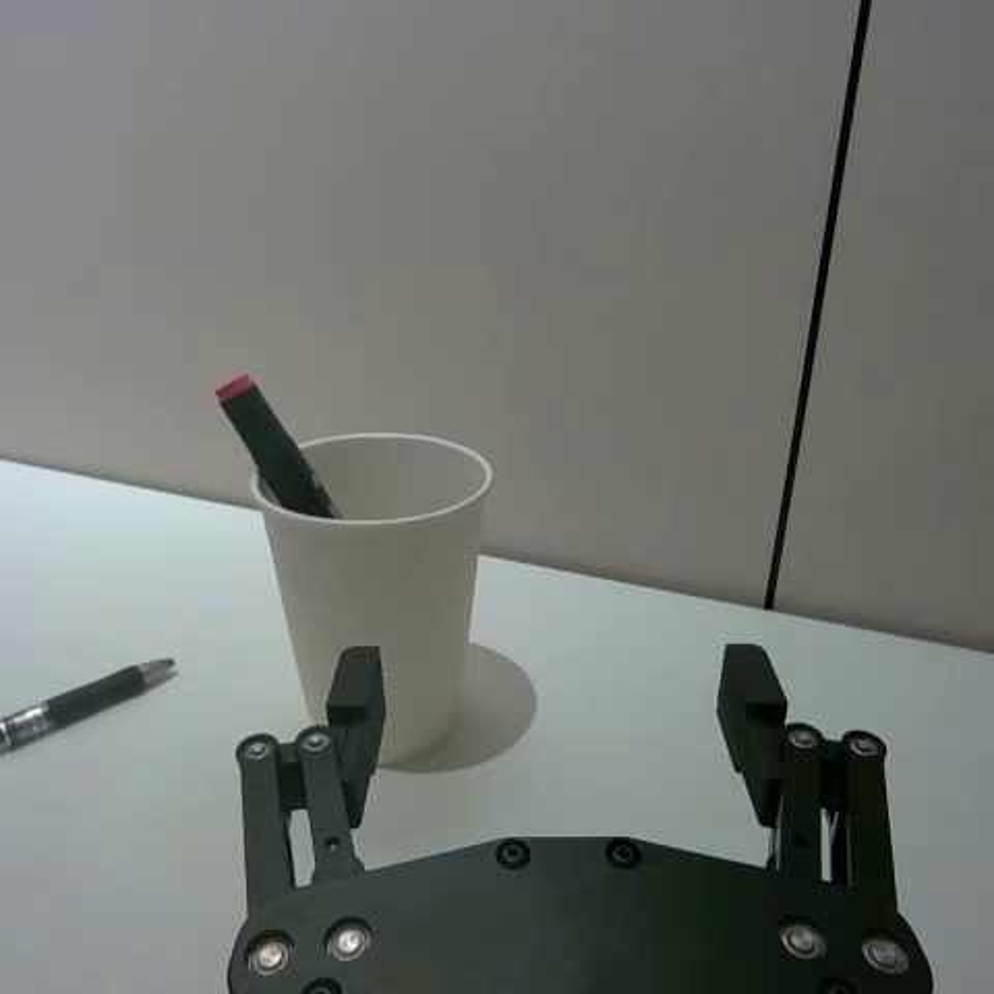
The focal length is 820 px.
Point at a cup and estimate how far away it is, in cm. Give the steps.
Position in the image: (379, 574)
Opposite edges: (278, 582), (471, 608)
Size in the image = √((471 - 278)² + (608 - 582)²) = 195 px
Physical size ≈ 7.2 cm
Distance from the camera = focal length × physical size / size in the image = 820 × 7.2 / 195 = 30.3 cm
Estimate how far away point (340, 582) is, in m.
0.276
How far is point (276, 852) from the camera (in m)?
0.137
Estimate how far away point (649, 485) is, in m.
0.444
